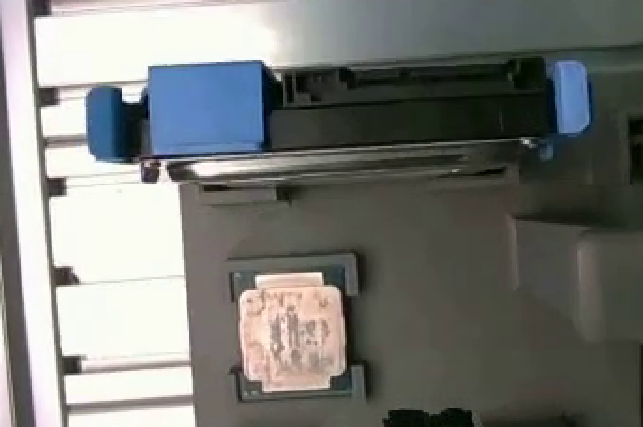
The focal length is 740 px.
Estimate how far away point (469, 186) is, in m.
0.32
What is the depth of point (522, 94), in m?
0.17
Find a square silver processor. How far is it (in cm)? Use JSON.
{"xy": [289, 317], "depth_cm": 30.4}
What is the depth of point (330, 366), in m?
0.30
